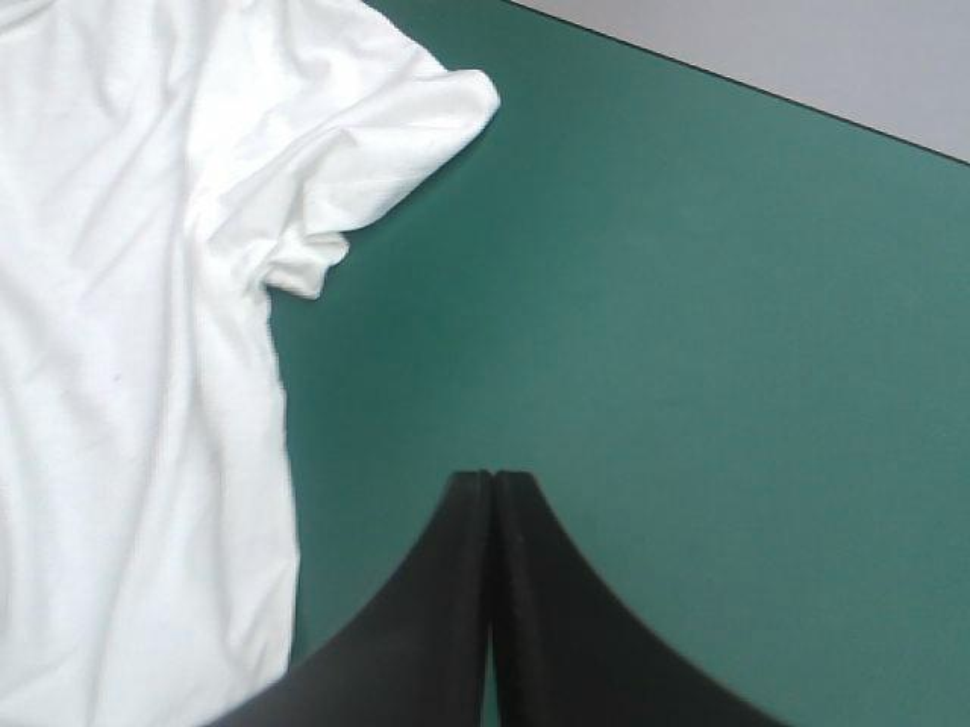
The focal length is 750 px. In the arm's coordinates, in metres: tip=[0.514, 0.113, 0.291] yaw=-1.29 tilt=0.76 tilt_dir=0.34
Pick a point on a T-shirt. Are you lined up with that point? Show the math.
T-shirt: pixel (138, 347)
Going straight down, the gripper lands at: (508, 596)
Gap right in the image ≈ -0.179 m
Gap up in the image ≈ 0.110 m
Image right, in the arm's axes = (cos(yaw), sin(yaw)) = (cos(-1.29), sin(-1.29)) = (0.277, -0.961)
Image up, in the arm's axes = (-sin(yaw), cos(yaw)) = (0.961, 0.277)
Move = gap right × image right + gap up × image up = -0.179 × (0.277, -0.961) + 0.110 × (0.961, 0.277) = (0.056, 0.202) m
Goal = tip + move = (0.514, 0.113) + (0.056, 0.202) = (0.570, 0.315) m
Length of the move = √(0.056² + 0.202²) = 0.210 m
Lined up (within 0.02 m)? 0.210 ≥ 0.02, so no
